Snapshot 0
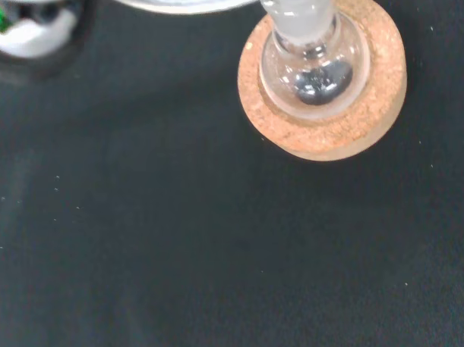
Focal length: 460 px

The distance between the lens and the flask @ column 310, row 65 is 8in.
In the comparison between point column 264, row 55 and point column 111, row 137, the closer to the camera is point column 264, row 55.
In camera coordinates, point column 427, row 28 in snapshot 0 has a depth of 9in.
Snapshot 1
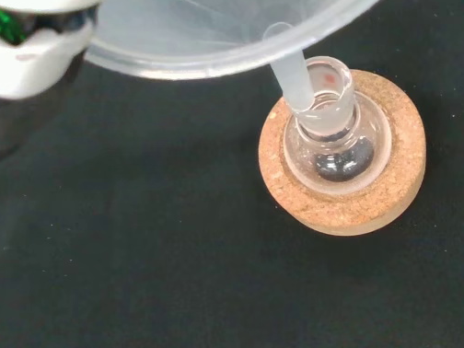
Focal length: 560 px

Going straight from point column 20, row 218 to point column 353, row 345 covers 8in.
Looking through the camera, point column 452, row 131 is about 11in away.
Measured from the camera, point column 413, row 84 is 12in away.
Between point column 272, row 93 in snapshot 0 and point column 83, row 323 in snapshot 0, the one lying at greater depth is point column 83, row 323 in snapshot 0.
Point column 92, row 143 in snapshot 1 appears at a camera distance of 14in.
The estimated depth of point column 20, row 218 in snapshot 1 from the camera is 14in.
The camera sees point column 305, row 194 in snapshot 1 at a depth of 11in.
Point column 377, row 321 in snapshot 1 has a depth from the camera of 11in.
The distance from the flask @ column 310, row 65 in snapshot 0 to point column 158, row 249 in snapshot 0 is 5in.
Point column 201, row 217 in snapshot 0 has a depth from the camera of 10in.
